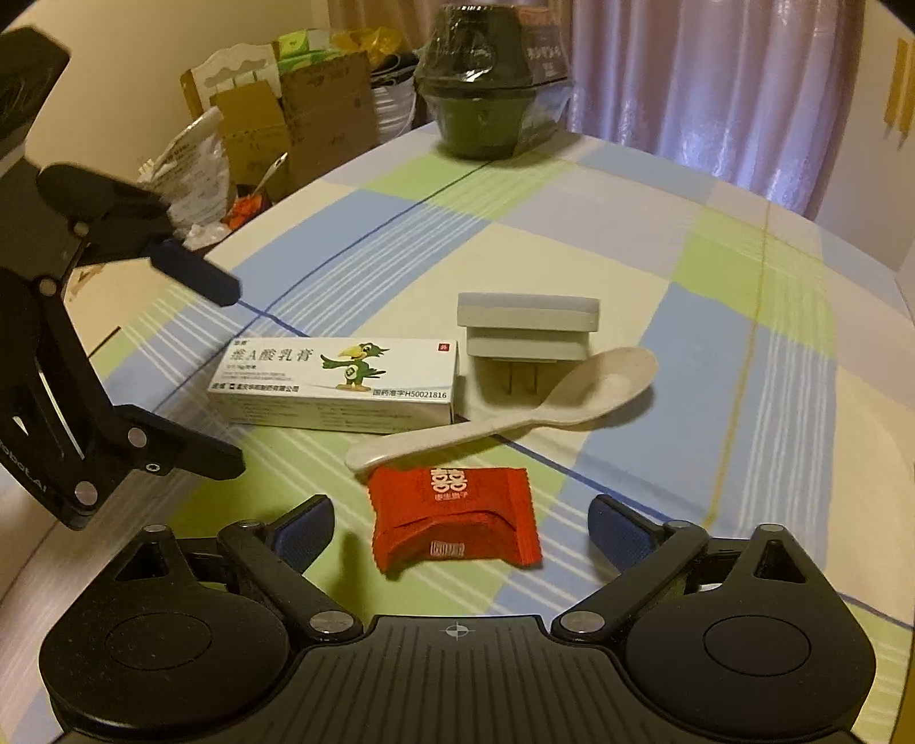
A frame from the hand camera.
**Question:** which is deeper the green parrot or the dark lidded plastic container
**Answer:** The dark lidded plastic container is the more distant one.

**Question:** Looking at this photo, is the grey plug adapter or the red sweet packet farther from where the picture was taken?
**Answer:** I'd go with the grey plug adapter.

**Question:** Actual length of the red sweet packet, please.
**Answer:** I'd say 63 mm.

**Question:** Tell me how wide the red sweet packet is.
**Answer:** Looks like 37 mm.

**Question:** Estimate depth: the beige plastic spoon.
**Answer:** The camera is 202 mm from the beige plastic spoon.

